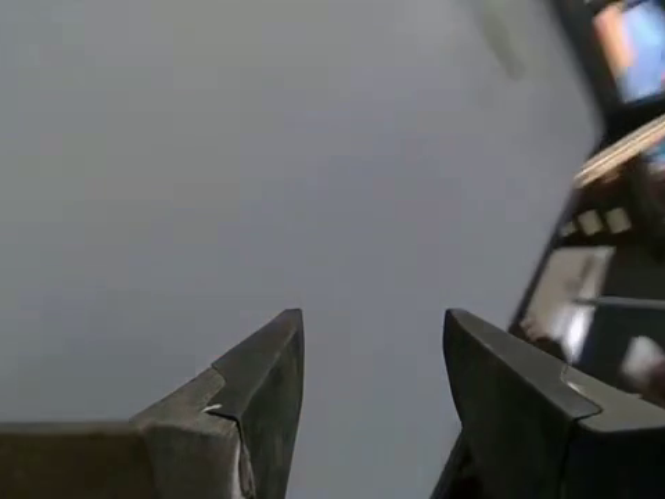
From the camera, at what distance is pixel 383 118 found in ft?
1.25

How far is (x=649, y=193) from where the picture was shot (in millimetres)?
676

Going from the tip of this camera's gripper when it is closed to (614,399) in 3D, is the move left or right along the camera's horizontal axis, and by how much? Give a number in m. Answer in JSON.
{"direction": "right", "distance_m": 0.030}

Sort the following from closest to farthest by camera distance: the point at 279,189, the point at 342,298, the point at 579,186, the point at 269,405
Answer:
the point at 269,405 < the point at 279,189 < the point at 342,298 < the point at 579,186

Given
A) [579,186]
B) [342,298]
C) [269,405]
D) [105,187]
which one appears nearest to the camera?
[269,405]

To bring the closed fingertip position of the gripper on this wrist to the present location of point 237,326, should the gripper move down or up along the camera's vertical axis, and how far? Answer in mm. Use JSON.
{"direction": "down", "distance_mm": 30}

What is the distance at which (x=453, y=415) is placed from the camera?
428mm

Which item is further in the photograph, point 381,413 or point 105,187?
point 381,413

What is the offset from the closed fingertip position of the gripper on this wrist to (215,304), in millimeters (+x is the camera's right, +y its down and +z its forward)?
(-84, 14, 172)

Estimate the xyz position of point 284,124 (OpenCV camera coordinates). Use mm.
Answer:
(-34, -89, 319)

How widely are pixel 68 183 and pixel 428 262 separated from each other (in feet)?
0.96

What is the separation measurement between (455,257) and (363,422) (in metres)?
0.18

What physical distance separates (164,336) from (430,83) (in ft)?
1.06

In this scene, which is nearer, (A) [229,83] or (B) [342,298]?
(A) [229,83]

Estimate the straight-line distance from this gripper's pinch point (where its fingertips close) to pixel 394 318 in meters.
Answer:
0.28

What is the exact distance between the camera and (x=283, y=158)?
31.7 cm

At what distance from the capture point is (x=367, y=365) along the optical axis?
1.180ft

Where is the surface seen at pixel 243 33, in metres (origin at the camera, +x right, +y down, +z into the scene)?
(-0.060, -0.144, 0.300)

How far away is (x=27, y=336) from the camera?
219mm

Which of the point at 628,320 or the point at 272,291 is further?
the point at 628,320

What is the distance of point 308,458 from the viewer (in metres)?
0.32

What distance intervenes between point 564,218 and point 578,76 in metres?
0.21

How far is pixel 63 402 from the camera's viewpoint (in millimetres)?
227

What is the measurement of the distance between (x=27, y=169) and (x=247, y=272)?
13.3 cm

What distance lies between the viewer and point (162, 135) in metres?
0.27

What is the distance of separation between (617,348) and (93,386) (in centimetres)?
239.9

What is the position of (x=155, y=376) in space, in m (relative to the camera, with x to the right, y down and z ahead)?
(-0.102, 0.073, 0.256)
